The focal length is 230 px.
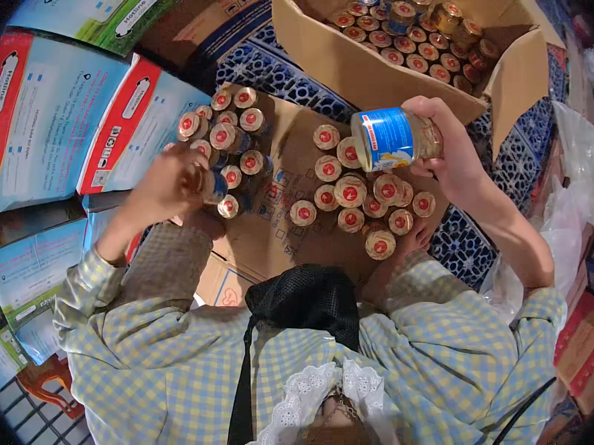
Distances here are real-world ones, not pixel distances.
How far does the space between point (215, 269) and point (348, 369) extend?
0.456 m

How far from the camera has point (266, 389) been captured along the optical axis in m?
0.203

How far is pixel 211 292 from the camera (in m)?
0.572

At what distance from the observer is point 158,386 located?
0.152 metres

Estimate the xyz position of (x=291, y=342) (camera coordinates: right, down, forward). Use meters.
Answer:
(-0.007, 0.169, 0.292)

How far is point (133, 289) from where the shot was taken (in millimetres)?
255

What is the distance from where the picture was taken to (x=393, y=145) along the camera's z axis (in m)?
0.153

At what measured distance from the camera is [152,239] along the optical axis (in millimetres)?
382

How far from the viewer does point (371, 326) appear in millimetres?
285

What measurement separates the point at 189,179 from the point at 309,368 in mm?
275

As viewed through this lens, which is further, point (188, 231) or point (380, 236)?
point (188, 231)

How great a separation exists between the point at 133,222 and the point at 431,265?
1.341 ft

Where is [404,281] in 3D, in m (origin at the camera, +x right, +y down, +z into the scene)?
(0.177, 0.097, 0.338)

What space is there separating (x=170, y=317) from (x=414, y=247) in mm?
457

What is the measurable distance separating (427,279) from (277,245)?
32.4 cm

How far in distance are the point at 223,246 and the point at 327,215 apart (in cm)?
25.8

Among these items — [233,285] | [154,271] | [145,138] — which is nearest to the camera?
[154,271]

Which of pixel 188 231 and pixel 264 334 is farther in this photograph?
pixel 188 231

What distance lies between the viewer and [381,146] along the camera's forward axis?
0.154 m

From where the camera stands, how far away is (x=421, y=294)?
296 millimetres

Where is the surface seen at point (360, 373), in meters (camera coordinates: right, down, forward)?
(0.062, 0.148, 0.183)

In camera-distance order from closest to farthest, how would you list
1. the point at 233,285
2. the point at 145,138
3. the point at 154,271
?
the point at 154,271, the point at 145,138, the point at 233,285

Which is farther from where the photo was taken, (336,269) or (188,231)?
(188,231)
